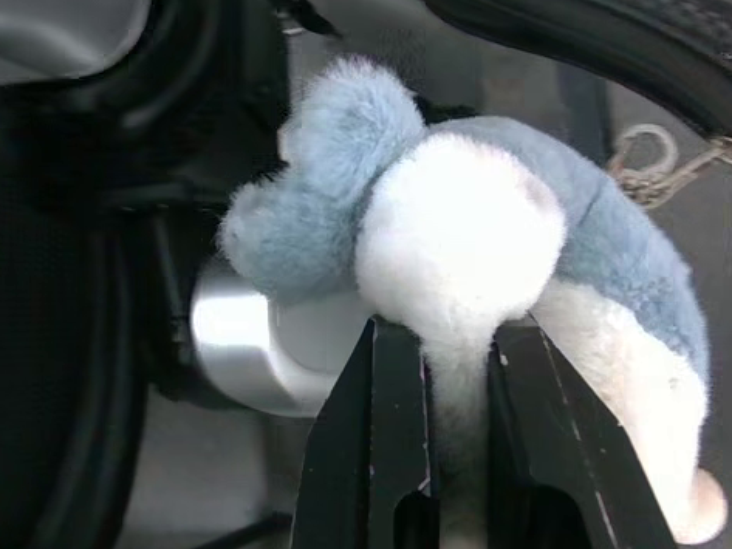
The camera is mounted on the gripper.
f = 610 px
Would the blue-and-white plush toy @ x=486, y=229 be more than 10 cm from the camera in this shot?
Nope
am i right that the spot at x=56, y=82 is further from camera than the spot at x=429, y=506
Yep
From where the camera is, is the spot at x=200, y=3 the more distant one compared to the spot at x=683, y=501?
Yep
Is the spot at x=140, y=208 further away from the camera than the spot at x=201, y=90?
Yep
